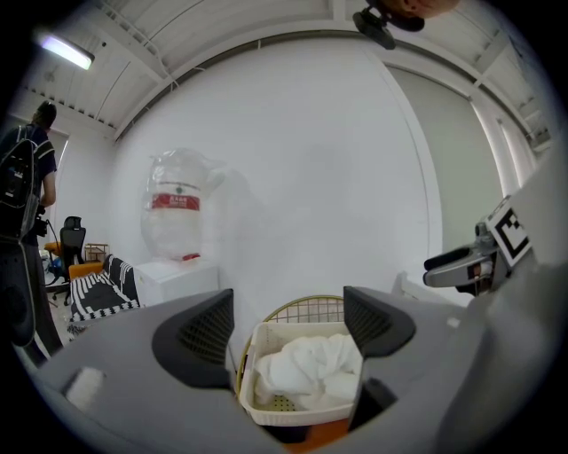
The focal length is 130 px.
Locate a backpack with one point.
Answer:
(25, 190)

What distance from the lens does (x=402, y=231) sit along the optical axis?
42.9cm

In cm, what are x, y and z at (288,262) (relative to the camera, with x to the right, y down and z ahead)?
(1.3, 14.4, 51.6)

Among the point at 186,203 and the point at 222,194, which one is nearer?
the point at 186,203

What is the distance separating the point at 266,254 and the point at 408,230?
58.8 cm

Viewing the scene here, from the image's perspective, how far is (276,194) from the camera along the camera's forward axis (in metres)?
0.541

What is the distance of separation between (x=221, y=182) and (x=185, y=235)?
0.978ft

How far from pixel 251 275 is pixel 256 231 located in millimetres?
188

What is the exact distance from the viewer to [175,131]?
0.740 meters

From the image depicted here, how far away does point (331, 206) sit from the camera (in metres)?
0.495

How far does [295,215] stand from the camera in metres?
0.520

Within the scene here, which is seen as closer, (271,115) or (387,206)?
(387,206)

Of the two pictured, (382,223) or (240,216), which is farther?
(240,216)

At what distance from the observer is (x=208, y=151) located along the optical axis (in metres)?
0.636

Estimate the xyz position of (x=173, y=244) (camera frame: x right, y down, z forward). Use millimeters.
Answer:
(-432, 72, 426)

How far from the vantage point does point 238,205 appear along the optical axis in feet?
1.882

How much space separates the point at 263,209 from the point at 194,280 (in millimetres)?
394

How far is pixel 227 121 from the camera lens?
62.6cm
